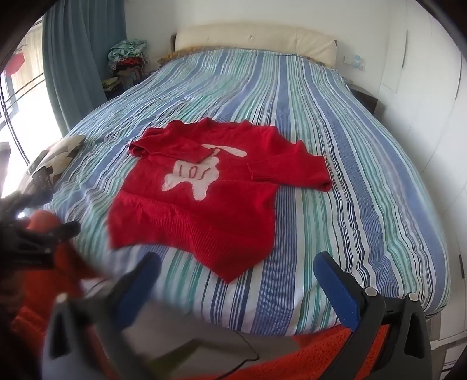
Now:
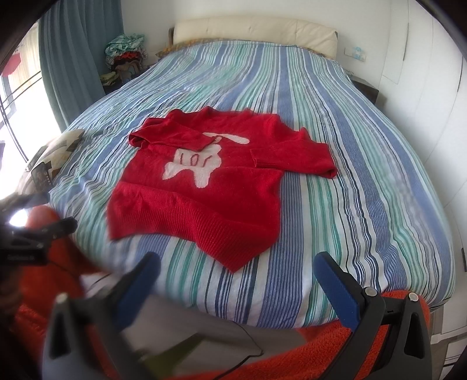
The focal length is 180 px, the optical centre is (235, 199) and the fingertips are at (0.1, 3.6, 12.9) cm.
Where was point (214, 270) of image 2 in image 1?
[210, 279]
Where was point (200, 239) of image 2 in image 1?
[197, 251]
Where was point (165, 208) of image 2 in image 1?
[164, 220]
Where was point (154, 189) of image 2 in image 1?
[153, 201]
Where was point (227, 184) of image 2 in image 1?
[224, 197]
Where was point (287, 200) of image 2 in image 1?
[281, 213]
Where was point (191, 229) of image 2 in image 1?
[188, 241]
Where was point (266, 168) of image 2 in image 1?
[262, 181]
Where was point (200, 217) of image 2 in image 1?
[197, 230]
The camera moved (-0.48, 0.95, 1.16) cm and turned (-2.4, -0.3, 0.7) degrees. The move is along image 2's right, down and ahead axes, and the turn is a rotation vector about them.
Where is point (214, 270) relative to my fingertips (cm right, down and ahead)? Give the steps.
In image 1: (210, 279)
Lens distortion: small
Without the rotation = (210, 279) rotated by (2.4, 0.3, -0.7) degrees = (212, 270)
Shift in x = 212 − 214 = -2 px, too small to triangulate
Depth ≈ 23.2 cm
Right of the camera ≈ -2.8 cm
Down from the camera ≈ 9.7 cm
Offset = (right, down, depth) − fingertips = (-2.8, 9.7, 23.2) − (0.1, 3.6, 12.9) = (-2.9, 6.1, 10.3) cm
Between the fingers? no
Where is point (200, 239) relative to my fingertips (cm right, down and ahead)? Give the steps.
In image 1: (197, 251)
Lens distortion: small
Without the rotation = (197, 251) rotated by (2.4, 0.3, -0.7) degrees = (199, 243)
Shift in y = 243 − 239 = 4 px, too small to triangulate
Depth ≈ 24.3 cm
Right of the camera ≈ -4.8 cm
Down from the camera ≈ 5.7 cm
Offset = (right, down, depth) − fingertips = (-4.8, 5.7, 24.3) − (0.1, 3.6, 12.9) = (-4.9, 2.1, 11.4) cm
Between the fingers? no
